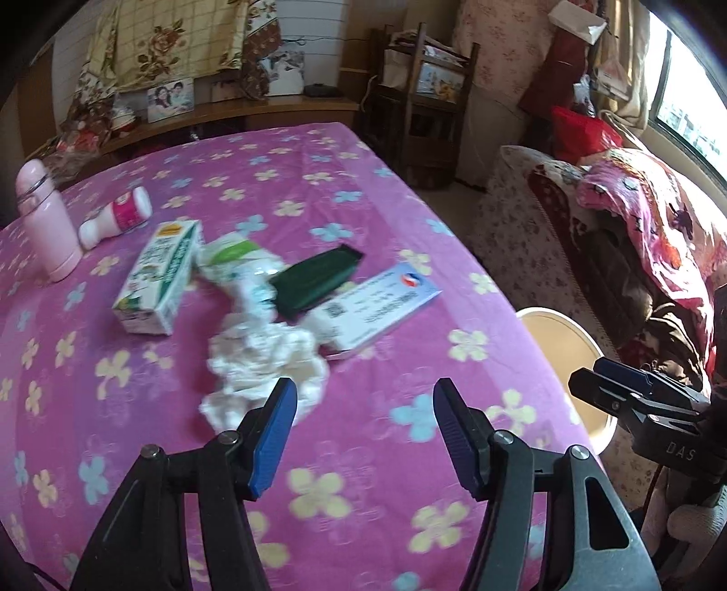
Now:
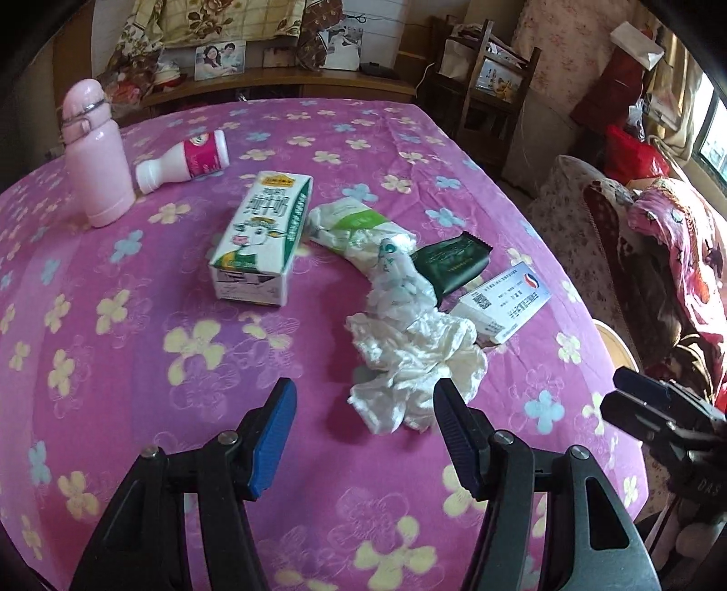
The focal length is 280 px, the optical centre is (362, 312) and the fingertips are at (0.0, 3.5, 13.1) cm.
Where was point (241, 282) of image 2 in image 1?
[136, 319]
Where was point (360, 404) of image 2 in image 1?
[208, 410]
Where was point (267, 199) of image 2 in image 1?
[157, 249]
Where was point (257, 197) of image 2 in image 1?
[150, 248]
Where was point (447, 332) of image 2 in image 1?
[274, 344]
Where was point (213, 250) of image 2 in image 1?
[116, 297]
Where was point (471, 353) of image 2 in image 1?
[307, 362]
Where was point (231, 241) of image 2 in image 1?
[127, 288]
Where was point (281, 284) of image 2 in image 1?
[160, 317]
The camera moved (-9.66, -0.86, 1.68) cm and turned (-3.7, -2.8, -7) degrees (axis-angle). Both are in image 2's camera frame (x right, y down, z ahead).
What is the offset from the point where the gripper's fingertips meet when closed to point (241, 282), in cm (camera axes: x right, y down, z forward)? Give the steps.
In image 1: (136, 319)
Lens distortion: too large to triangulate
Depth ≈ 15.9 cm
Right of the camera ≈ -7.4 cm
Down from the camera ≈ -1.8 cm
From the fingertips = (right, down, depth) − fingertips = (-7.4, -1.8, 15.9) − (0.0, 3.5, 13.1) = (-7.4, -5.3, 2.8) cm
Would closing now pinch that exact spot? no
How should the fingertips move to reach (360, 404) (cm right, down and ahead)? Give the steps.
In image 1: (208, 410)
Lens distortion: too large to triangulate
Depth ≈ 14.0 cm
Right of the camera ≈ -0.1 cm
Down from the camera ≈ 4.8 cm
From the fingertips = (right, down, depth) − fingertips = (-0.1, 4.8, 14.0) − (0.0, 3.5, 13.1) = (-0.1, 1.3, 0.9) cm
Would closing now pinch that exact spot? maybe
